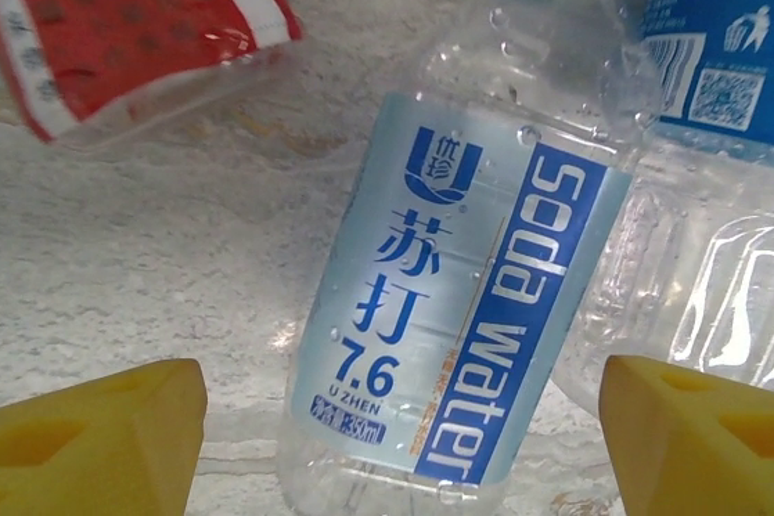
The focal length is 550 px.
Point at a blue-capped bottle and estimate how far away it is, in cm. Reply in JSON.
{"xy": [495, 176], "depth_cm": 10.6}
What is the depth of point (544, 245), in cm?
11.0
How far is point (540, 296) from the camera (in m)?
0.112
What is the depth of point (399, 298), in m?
0.109
